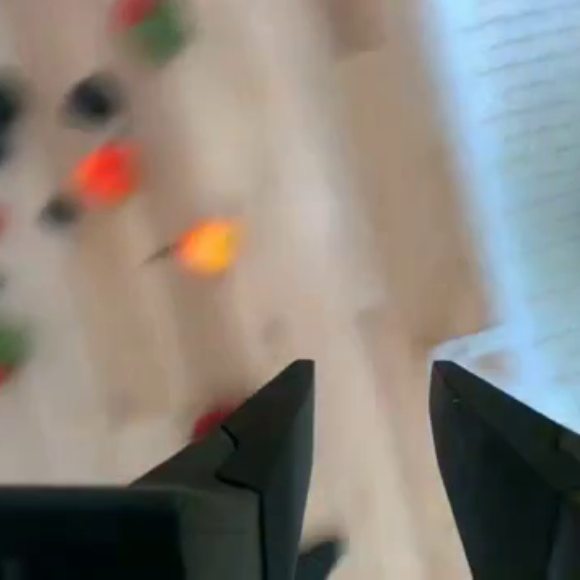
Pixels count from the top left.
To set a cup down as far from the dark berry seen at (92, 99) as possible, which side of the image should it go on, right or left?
right
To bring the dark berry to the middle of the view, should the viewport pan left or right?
left
